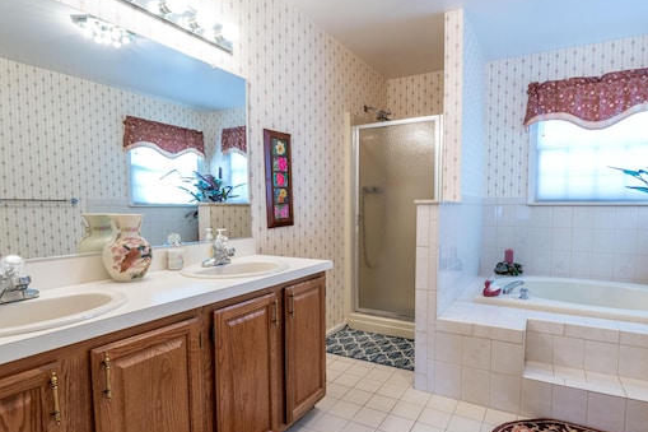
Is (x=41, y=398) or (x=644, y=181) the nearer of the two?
(x=41, y=398)

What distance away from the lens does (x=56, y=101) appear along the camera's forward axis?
4.88 ft

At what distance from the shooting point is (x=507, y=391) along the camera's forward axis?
1941mm

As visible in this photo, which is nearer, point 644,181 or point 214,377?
point 214,377

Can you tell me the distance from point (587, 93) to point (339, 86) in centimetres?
212

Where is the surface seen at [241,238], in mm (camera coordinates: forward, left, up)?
(2246, 496, -144)

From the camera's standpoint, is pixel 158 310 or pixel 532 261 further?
pixel 532 261

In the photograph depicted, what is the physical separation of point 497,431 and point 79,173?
226 centimetres

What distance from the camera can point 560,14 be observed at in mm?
2622

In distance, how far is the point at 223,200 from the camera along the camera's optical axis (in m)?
2.14

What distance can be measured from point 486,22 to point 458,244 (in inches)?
66.6

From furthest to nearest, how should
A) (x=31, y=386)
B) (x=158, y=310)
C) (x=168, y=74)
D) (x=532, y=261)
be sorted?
1. (x=532, y=261)
2. (x=168, y=74)
3. (x=158, y=310)
4. (x=31, y=386)

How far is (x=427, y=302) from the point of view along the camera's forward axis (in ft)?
7.35

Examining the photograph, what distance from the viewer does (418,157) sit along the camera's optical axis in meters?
3.09

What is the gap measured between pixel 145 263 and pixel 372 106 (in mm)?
2855

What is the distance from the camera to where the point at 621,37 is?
2931mm

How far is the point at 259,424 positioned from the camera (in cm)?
155

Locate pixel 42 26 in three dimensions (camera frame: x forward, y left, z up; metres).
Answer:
(1.49, 1.06, 0.72)

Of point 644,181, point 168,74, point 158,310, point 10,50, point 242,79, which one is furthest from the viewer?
point 644,181

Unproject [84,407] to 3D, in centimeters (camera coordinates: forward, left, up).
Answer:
(100, 64, -51)

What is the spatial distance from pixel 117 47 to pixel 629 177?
371cm

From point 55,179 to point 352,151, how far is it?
7.66 ft

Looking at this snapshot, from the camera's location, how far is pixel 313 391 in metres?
1.91
